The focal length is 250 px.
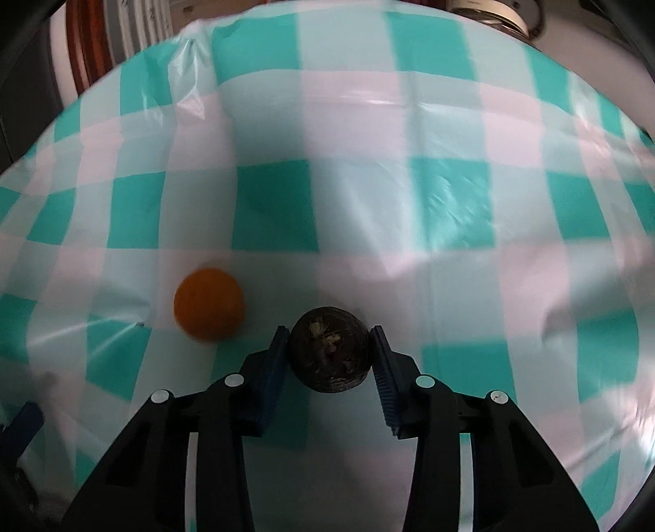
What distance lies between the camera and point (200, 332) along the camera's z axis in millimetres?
119

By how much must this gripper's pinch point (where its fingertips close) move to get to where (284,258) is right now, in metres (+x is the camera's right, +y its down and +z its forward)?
(-0.029, -0.044, 0.022)

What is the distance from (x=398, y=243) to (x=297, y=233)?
0.196 ft

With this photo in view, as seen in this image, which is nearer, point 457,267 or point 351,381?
point 351,381

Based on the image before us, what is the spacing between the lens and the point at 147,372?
11.7 centimetres

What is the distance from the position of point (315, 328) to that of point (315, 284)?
0.133 feet

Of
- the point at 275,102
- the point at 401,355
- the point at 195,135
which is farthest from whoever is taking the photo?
the point at 195,135

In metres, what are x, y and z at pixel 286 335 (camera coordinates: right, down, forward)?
(-0.021, 0.030, 0.115)

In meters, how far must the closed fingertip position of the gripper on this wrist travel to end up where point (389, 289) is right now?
0.044

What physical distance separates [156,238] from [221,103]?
0.101 metres

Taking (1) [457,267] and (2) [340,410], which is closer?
(2) [340,410]

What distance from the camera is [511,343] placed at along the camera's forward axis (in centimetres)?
11.7

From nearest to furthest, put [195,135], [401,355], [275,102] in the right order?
[401,355], [275,102], [195,135]

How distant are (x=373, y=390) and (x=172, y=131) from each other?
210 millimetres

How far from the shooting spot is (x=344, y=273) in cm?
14.9

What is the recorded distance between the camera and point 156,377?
11.6cm

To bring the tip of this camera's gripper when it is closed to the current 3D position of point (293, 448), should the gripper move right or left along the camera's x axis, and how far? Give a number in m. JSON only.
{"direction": "left", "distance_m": 0.018}

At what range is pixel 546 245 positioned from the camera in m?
0.123

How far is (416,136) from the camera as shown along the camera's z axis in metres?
0.124

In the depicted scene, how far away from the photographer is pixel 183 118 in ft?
0.434

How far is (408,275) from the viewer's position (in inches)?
5.70

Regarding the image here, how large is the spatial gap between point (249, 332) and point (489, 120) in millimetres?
198

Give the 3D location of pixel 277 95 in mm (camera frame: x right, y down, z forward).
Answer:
(-30, -100, 116)

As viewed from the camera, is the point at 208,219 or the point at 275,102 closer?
the point at 275,102

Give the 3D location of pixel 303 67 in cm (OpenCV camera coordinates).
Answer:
(-1.6, -11.8, 11.1)

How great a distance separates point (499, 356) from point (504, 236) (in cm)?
7.5

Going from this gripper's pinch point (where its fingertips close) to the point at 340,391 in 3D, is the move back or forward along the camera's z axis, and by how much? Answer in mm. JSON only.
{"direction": "back", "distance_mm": 23}
